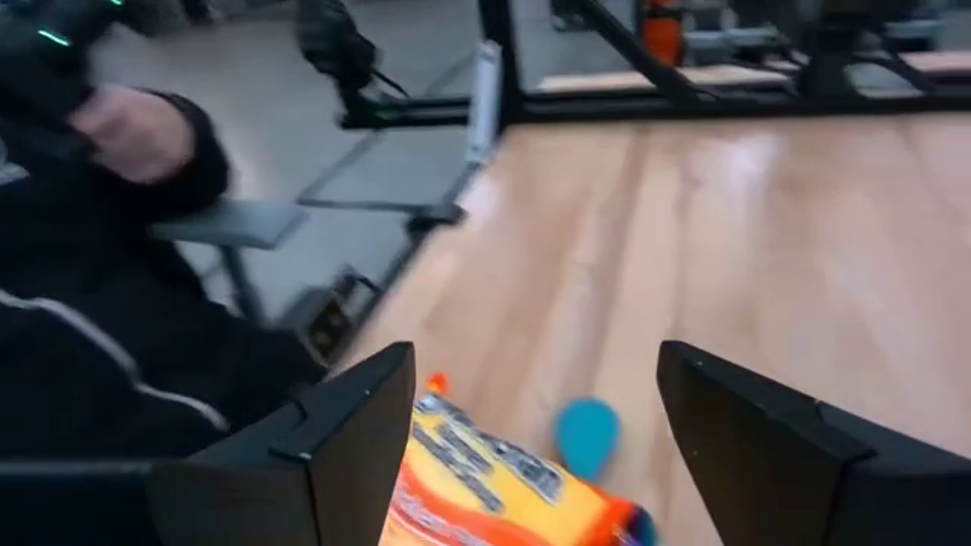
**Work out how far the packet at (x=480, y=495) is from the camera's viewpoint. Measure in m. Roughly is fine.**
approx. 0.23 metres

**The packet at (x=480, y=495) — how much sideways and how much up or down to line up (m)? Roughly is fine.**
left 0.01 metres, down 0.12 metres

